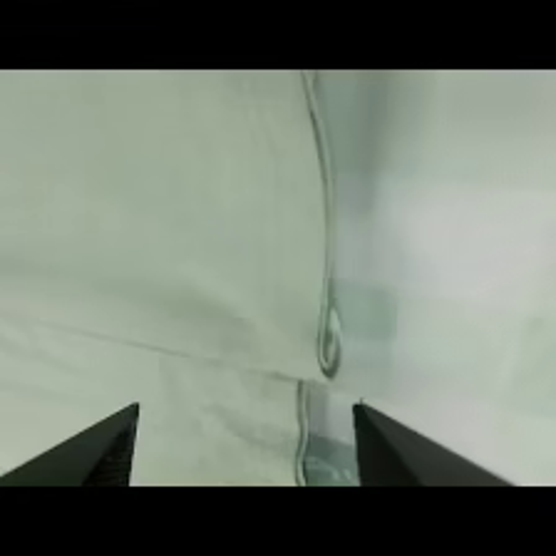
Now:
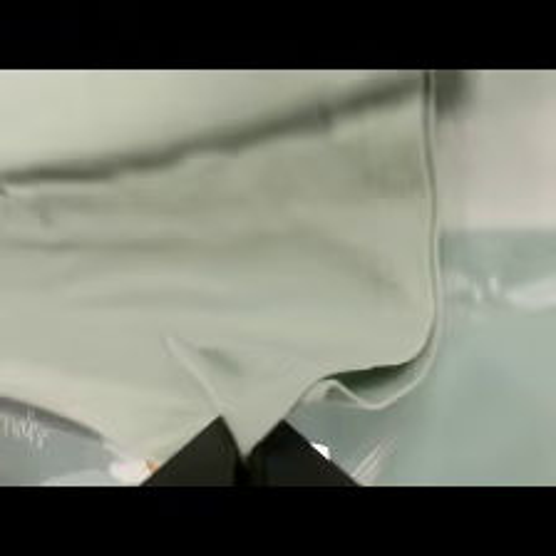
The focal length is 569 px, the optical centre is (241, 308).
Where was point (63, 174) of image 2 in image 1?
out of view
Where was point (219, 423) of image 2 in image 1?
on the gripper
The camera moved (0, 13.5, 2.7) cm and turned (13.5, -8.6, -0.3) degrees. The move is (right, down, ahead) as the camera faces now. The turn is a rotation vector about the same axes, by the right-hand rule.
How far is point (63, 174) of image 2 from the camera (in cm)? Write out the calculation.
In image 1: out of view, so can't triangulate
Depth by eye: about 31.2 cm
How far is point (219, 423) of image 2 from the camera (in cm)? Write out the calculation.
In image 1: it moves with the camera, so can't triangulate
Depth by eye: about 17.4 cm
